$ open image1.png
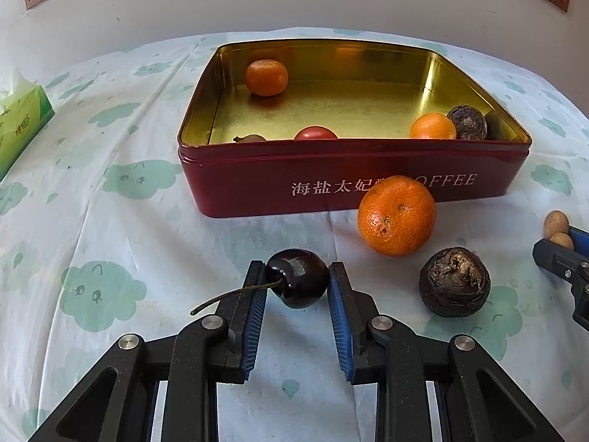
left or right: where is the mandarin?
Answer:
Right
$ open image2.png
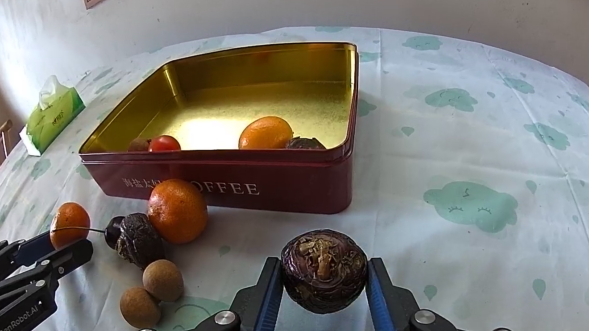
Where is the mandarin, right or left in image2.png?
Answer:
Left
